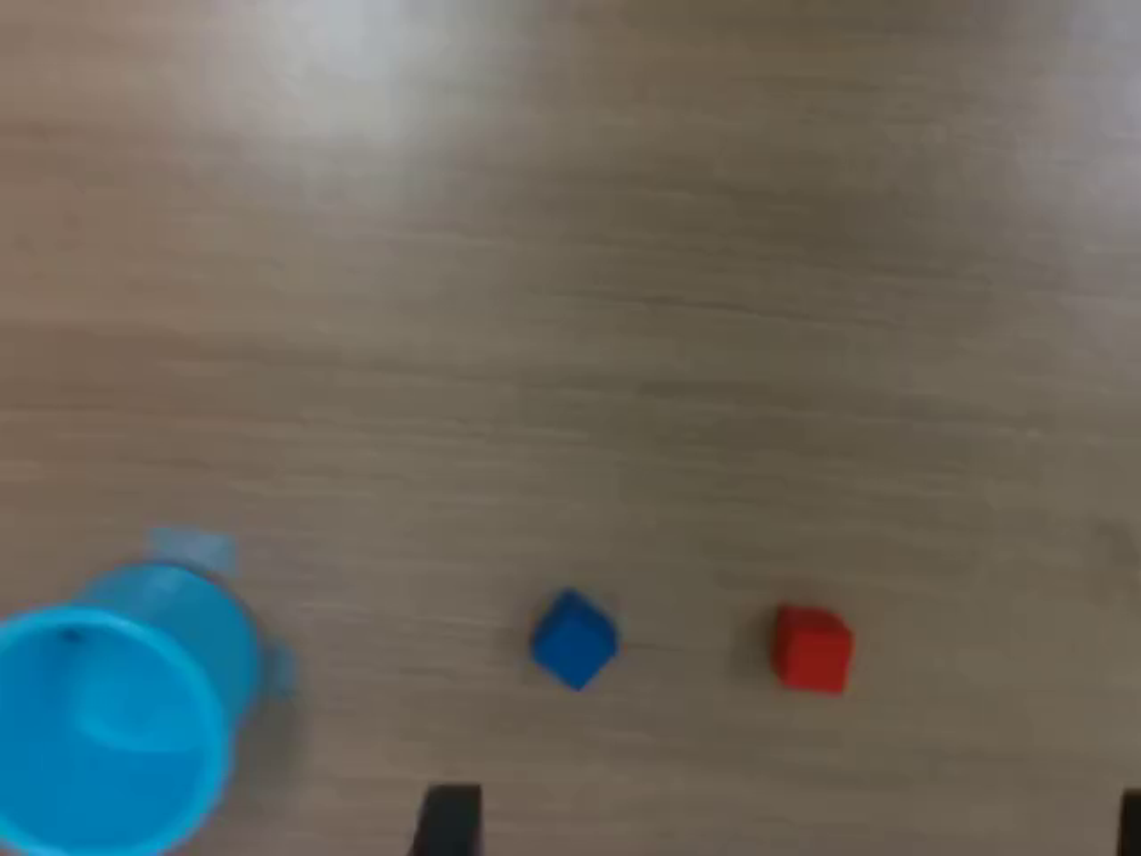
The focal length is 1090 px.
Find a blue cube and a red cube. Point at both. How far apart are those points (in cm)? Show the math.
Blue cube: pixel (576, 637), depth ≈ 42.6 cm
Red cube: pixel (813, 646), depth ≈ 43.0 cm
Difference across the image ≈ 9.3 cm
Depth difference = 43.0 - 42.6 = 0.4 cm
Total distance = sqrt(difference across the image^2 + depth difference^2) = sqrt(9.3^2 + 0.4^2) = 9.3 cm
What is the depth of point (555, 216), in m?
0.42
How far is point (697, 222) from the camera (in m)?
0.42
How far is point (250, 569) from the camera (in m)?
0.45
